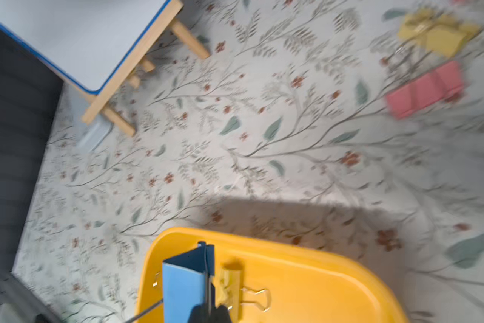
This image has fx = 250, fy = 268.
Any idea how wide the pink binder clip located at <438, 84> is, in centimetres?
Approx. 2.5 centimetres
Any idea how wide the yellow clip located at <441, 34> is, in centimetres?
Approx. 3.4 centimetres
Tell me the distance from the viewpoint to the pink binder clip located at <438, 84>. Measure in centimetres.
Approx. 21.4 centimetres
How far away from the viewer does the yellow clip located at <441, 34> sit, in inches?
Approx. 8.6 inches
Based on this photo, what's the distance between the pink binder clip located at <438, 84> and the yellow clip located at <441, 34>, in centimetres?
Approx. 4.3 centimetres
